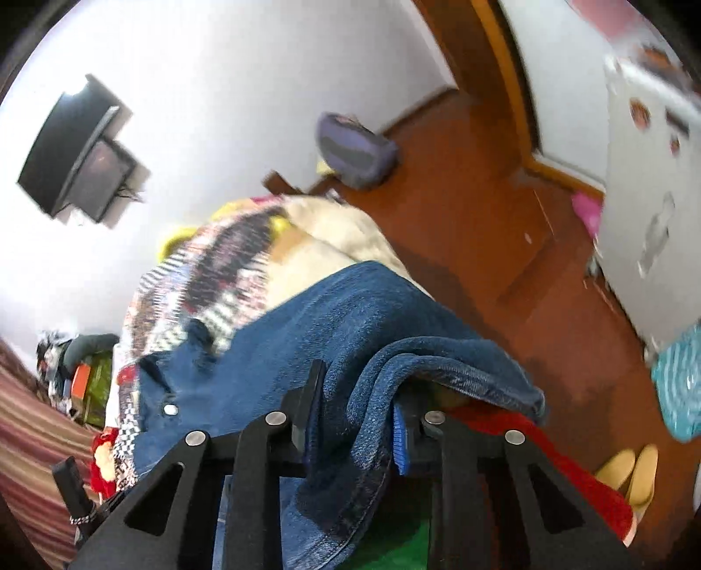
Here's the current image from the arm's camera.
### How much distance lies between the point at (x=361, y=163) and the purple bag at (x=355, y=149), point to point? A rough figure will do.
9 centimetres.

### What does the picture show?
A black gripper holds a blue denim garment over a bed in a room with a reddish-brown floor and a screen on the wall.

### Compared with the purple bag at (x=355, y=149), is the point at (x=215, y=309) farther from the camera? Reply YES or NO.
NO.

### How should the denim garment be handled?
Grip a thick fold firmly and lift it slowly so it doesn't slip or drag.

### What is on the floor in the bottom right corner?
A pair of yellowish slippers

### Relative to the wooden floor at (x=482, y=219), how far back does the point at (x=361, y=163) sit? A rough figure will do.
37 centimetres.

